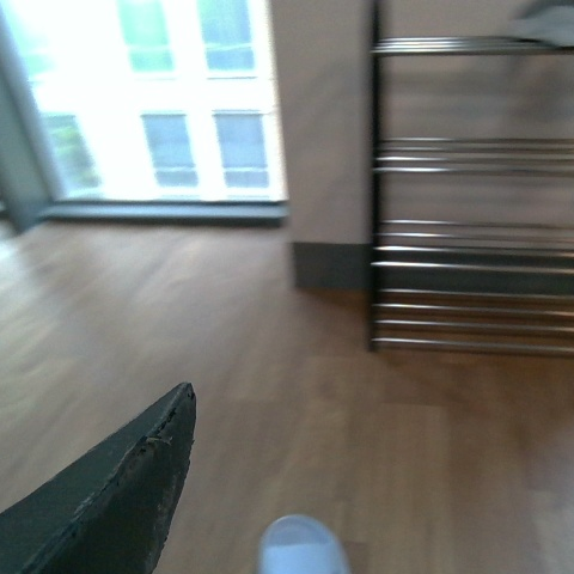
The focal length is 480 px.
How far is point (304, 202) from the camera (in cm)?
104.1
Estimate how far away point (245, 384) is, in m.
0.84
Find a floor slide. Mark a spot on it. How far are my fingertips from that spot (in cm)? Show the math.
Where the fingertips would meet: pixel (391, 399), depth ~ 10.0 cm
Floor slide: pixel (301, 548), depth ~ 59.6 cm
Forward = object depth - fingertip depth = 59.6 - 10.0 = 49.6 cm
Right of the fingertips ~ -7.4 cm
Down from the fingertips ~ 29.9 cm
Distance = sqrt(forward**2 + right**2 + down**2) = sqrt(49.6**2 + (-7.4)**2 + 29.9**2) = 58.4 cm
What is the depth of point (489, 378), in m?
0.85
